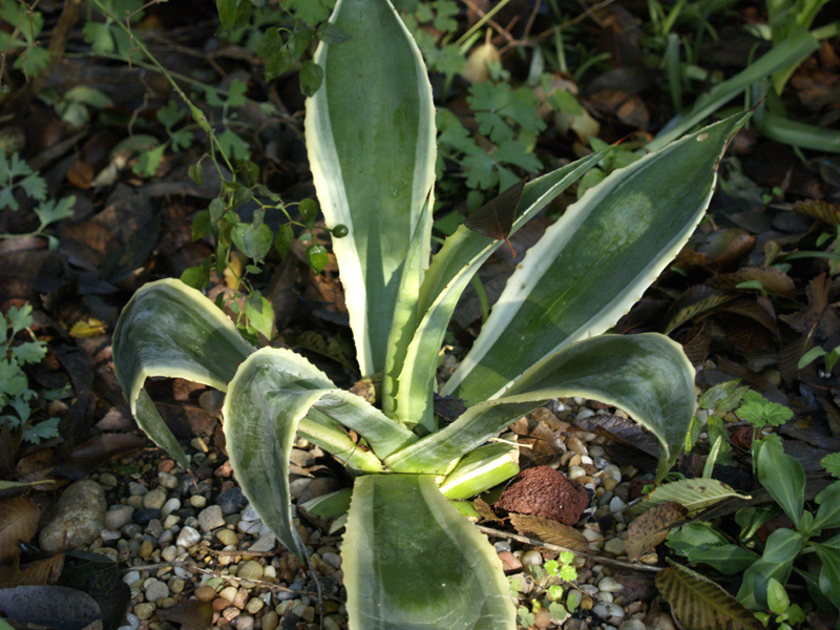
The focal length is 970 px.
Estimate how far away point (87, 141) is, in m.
1.322
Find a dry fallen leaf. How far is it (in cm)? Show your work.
Location: (550, 531)
Endpoints: (510, 518), (588, 545)
Size in the image = √((588 - 510)² + (545 - 518)²) = 83 px
True size ≈ 7.2 cm
Distance = focal length · true size / size in the image = 970 · 7.2 / 83 = 84.1 cm
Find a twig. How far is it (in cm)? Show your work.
Location: (564, 548)
Endpoints: (476, 527), (660, 569)
Size in the image = √((660 - 476)² + (569 - 527)²) = 189 px
True size ≈ 16.3 cm
Distance = focal length · true size / size in the image = 970 · 16.3 / 189 = 83.7 cm
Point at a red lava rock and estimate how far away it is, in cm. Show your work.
Location: (545, 496)
Endpoints: (502, 492), (588, 502)
Size in the image = √((588 - 502)² + (502 - 492)²) = 87 px
True size ≈ 7.8 cm
Distance = focal length · true size / size in the image = 970 · 7.8 / 87 = 87.0 cm
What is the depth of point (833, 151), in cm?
119.7
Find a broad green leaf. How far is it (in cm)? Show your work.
Location: (583, 375)
Endpoints: (385, 461), (692, 369)
Size in the image = √((692 - 385)² + (461 - 369)²) = 320 px
True size ≈ 23.8 cm
Distance = focal length · true size / size in the image = 970 · 23.8 / 320 = 72.1 cm
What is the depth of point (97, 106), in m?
1.328
